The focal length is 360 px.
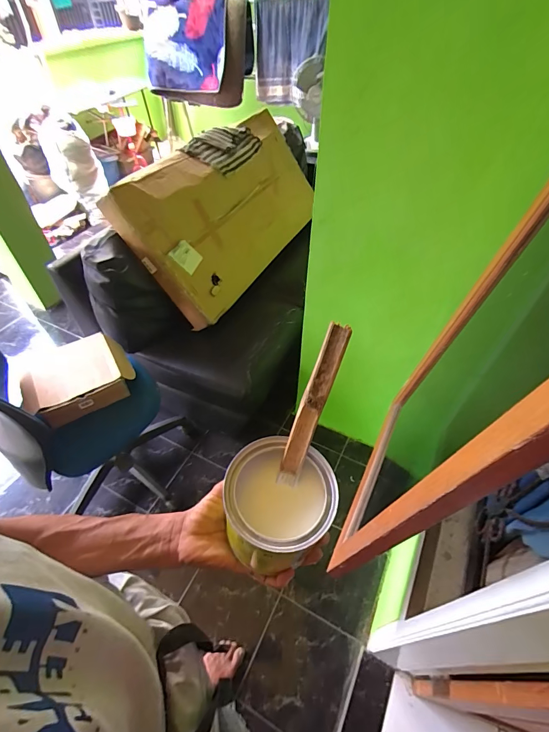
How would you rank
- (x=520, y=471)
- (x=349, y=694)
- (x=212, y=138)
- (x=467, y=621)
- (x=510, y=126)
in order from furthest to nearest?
(x=212, y=138) → (x=349, y=694) → (x=510, y=126) → (x=467, y=621) → (x=520, y=471)

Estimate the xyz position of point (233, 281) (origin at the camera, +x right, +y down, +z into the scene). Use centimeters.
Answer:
(-18.5, -37.9, 160.0)

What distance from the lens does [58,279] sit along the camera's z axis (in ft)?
4.622

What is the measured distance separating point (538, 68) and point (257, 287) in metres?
1.261

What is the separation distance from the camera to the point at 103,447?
1236 mm

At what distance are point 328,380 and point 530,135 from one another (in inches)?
30.84

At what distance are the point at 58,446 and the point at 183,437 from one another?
56.1 centimetres

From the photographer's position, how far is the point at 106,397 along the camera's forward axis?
1.196 metres

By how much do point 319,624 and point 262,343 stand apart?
41.34 inches

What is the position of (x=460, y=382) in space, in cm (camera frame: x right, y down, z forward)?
(58.3, 5.1, 111.9)

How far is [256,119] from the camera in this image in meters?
1.861

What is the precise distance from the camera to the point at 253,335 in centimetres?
158.1

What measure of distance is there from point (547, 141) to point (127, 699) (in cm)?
108.7

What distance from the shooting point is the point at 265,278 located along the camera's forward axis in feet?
5.837

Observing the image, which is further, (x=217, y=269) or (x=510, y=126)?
(x=217, y=269)

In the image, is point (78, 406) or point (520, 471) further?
point (78, 406)

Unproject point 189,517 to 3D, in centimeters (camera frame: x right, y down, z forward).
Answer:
(-9.8, 17.4, 41.0)

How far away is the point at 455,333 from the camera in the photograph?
89.4 centimetres

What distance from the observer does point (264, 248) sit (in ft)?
5.801

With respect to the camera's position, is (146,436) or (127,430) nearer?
(127,430)

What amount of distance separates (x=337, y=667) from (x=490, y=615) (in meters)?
0.858

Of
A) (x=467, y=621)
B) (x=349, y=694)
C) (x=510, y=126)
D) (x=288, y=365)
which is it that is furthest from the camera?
(x=288, y=365)

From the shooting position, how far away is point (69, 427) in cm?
118.1
